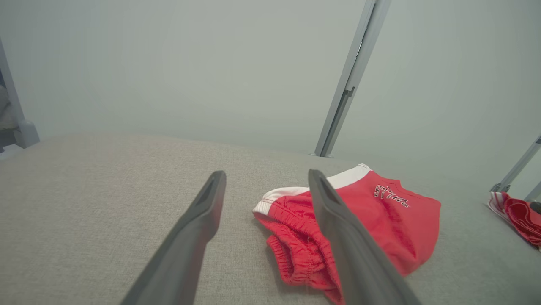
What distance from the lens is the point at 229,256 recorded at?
207 mm

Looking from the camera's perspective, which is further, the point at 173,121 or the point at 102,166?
the point at 173,121

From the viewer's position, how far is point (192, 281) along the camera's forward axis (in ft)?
0.210

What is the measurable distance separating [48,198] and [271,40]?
572 mm

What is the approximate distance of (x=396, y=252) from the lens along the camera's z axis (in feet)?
0.670

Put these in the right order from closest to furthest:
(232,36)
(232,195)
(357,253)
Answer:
(357,253) < (232,195) < (232,36)

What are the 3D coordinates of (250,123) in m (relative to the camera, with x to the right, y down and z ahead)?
(-0.063, -0.121, 0.676)

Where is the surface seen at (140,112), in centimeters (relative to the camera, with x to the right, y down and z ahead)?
(-37.3, -13.9, 60.2)

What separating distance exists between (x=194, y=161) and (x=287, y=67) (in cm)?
42.0

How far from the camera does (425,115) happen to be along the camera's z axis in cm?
75.3

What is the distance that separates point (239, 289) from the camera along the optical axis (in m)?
0.182

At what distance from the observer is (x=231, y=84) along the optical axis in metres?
0.611

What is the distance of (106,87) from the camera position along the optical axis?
0.549 metres

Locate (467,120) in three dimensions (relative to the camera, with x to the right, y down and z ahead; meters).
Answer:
(0.768, -0.152, 0.779)

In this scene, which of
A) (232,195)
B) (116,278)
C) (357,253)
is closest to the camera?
(357,253)

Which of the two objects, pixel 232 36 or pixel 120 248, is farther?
pixel 232 36

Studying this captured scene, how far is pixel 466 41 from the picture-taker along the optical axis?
631 millimetres

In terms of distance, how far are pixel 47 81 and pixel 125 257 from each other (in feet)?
2.017

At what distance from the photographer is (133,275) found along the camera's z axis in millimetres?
176

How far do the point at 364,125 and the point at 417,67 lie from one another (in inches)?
9.51

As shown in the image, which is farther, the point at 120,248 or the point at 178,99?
the point at 178,99

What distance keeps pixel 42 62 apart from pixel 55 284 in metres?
0.608

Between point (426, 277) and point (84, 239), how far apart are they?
0.362 metres
